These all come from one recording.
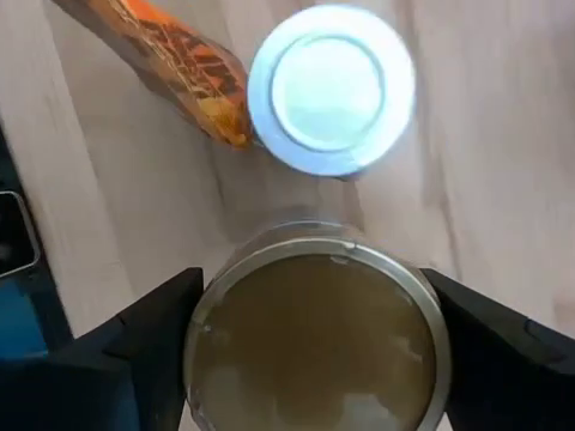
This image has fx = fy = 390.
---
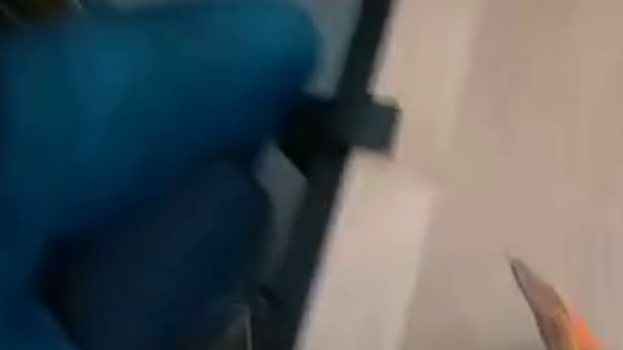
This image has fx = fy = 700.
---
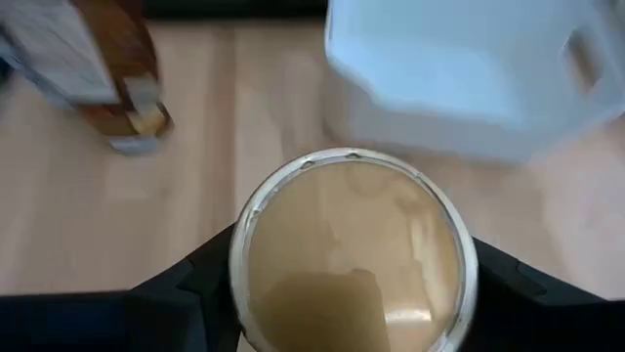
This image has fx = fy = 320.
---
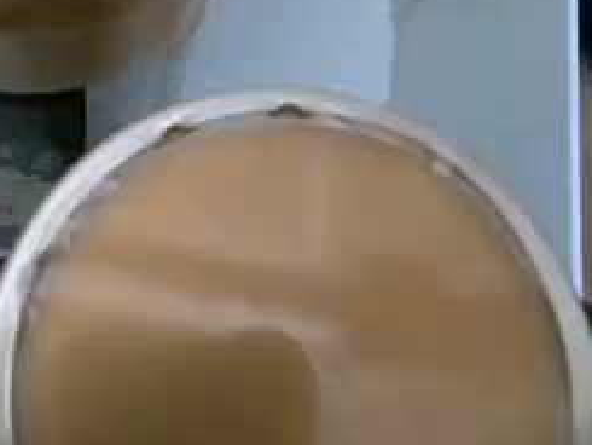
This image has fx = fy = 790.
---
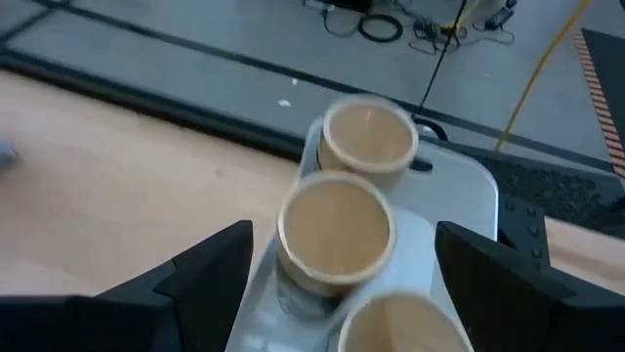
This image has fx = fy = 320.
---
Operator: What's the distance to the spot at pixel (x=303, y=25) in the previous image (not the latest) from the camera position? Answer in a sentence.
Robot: The depth of the spot at pixel (x=303, y=25) in the previous image (not the latest) is 23.0 centimeters.
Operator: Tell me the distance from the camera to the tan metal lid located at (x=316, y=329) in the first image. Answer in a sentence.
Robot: The depth of the tan metal lid located at (x=316, y=329) in the first image is 7.9 centimeters.
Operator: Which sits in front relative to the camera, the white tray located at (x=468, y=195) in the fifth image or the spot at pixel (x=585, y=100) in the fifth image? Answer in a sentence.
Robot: In the depth comparison of the white tray located at (x=468, y=195) in the fifth image and the spot at pixel (x=585, y=100) in the fifth image, the closer one is the white tray located at (x=468, y=195) in the fifth image.
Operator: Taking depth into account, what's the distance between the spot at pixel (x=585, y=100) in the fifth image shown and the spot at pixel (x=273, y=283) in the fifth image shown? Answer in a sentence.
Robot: Taking depth into account, the spot at pixel (x=585, y=100) in the fifth image shown and the spot at pixel (x=273, y=283) in the fifth image shown are 238.9 centimeters apart.
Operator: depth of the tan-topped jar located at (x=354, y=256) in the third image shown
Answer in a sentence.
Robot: Measured from the camera, the tan-topped jar located at (x=354, y=256) in the third image shown is 7.2 centimeters away.
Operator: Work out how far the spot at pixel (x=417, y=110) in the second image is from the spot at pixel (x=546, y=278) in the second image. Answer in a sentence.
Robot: Taking depth into account, the spot at pixel (x=417, y=110) in the second image and the spot at pixel (x=546, y=278) in the second image are 10.1 centimeters apart.
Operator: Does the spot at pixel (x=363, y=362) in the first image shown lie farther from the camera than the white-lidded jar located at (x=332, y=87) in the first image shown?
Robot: nope
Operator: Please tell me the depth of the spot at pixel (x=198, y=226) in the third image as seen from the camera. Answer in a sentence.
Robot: The picture puts the spot at pixel (x=198, y=226) in the third image at a depth of 22.0 centimeters.
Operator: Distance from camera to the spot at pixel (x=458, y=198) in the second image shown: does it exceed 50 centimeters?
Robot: nope
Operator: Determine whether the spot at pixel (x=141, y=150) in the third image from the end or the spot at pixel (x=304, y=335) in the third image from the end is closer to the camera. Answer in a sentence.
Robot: In the depth comparison of the spot at pixel (x=141, y=150) in the third image from the end and the spot at pixel (x=304, y=335) in the third image from the end, the closer one is the spot at pixel (x=304, y=335) in the third image from the end.
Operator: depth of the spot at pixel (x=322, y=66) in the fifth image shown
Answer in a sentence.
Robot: The spot at pixel (x=322, y=66) in the fifth image shown has a depth from the camera of 179.0 centimeters.
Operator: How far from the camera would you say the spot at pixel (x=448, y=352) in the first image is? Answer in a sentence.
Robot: The spot at pixel (x=448, y=352) in the first image lies at roughly 8.0 centimeters from the camera.
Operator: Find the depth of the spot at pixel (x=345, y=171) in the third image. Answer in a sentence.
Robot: From the lens, the spot at pixel (x=345, y=171) in the third image is about 8.2 centimeters away.
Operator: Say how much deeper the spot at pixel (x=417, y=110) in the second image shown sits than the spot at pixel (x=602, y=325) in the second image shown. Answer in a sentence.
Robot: The depth gap between the spot at pixel (x=602, y=325) in the second image shown and the farther spot at pixel (x=417, y=110) in the second image shown is 7.0 centimeters.
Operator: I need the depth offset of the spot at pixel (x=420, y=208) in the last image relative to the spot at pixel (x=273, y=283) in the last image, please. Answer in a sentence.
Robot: The additional distance from the camera to the spot at pixel (x=420, y=208) in the last image, beyond the spot at pixel (x=273, y=283) in the last image, is 4.1 centimeters.
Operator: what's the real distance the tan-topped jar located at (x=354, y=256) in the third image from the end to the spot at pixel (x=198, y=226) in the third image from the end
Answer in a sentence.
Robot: distance from the tan-topped jar located at (x=354, y=256) in the third image from the end to the spot at pixel (x=198, y=226) in the third image from the end is roughly 17.4 centimeters
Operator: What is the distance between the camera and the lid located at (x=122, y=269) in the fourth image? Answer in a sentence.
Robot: The camera depth at the lid located at (x=122, y=269) in the fourth image is 7.7 centimeters.
